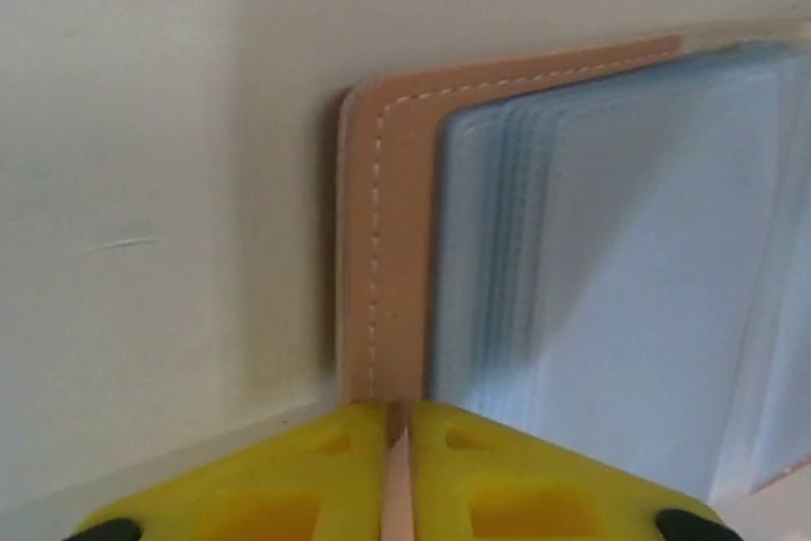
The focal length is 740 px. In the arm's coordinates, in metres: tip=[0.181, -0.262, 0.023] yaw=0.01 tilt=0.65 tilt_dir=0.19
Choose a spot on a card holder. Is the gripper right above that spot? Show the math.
Card holder: at (648, 241)
Spot straight below the gripper: (365, 409)
Offset right in the image ≈ 0.038 m
Offset up in the image ≈ 0.020 m
Image right, in the arm's axes = (cos(yaw), sin(yaw)) = (cos(0.01), sin(0.01)) = (1.000, 0.010)
Image up, in the arm's axes = (-sin(yaw), cos(yaw)) = (-0.010, 1.000)
Move = offset right × image right + offset up × image up = 0.038 × (1.000, 0.010) + 0.020 × (-0.010, 1.000) = (0.038, 0.020) m
Target = tip + move = (0.181, -0.262) + (0.038, 0.020) = (0.219, -0.242) m
Length of the move = √(0.038² + 0.020²) = 0.043 m
Lined up (within 0.02 m)? 0.043 ≥ 0.02, so no
